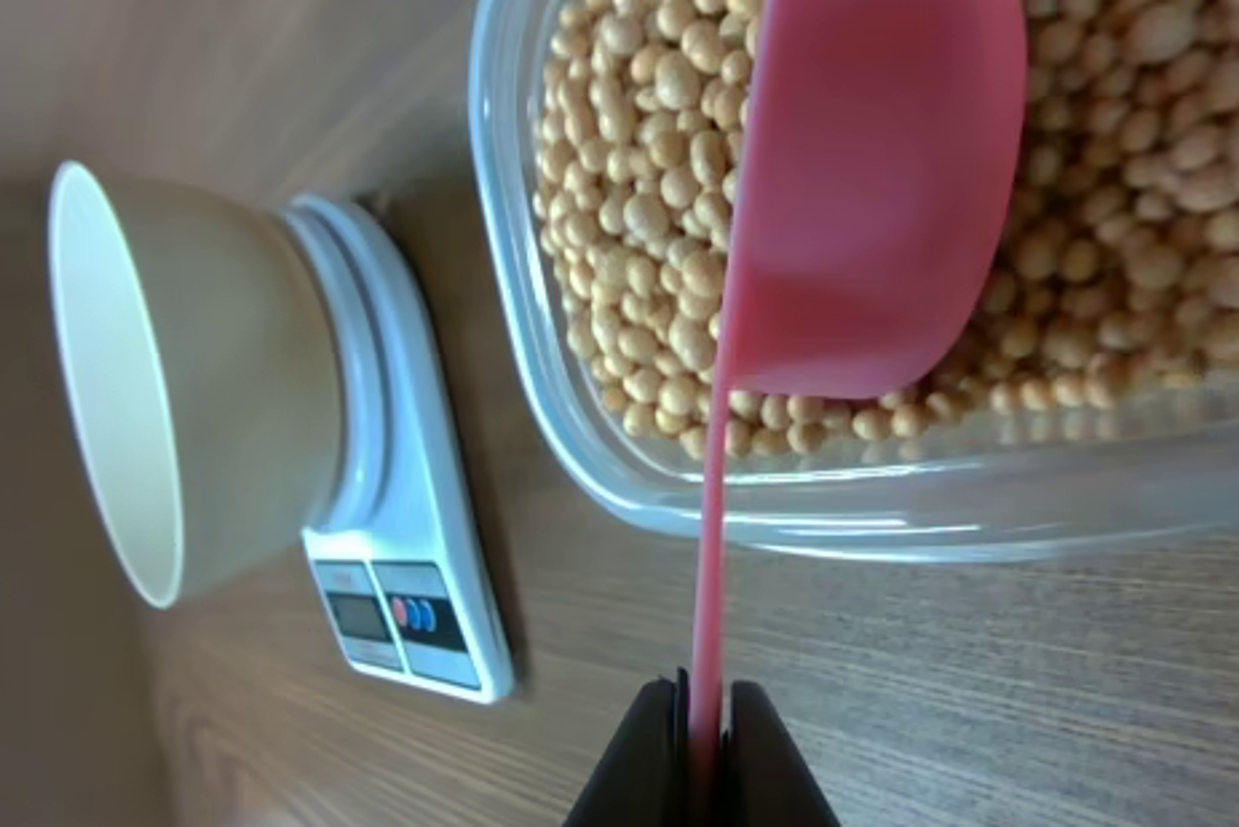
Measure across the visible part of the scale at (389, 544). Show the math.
True size ≈ 21.3 cm
Opposite edges: (310, 195), (427, 687)
Size in pixels = √((427 − 310)² + (687 − 195)²) = 506 px
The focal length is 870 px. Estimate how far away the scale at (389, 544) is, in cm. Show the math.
Distance from the camera = focal length × true size / size in pixels = 870 × 21.3 / 506 = 36.6 cm
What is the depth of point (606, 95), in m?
0.157
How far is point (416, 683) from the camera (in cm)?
38.6
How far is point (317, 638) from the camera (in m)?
0.515
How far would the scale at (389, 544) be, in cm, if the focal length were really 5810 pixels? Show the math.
Distance from the camera = focal length × true size / size in pixels = 5810 × 21.3 / 506 = 244.6 cm
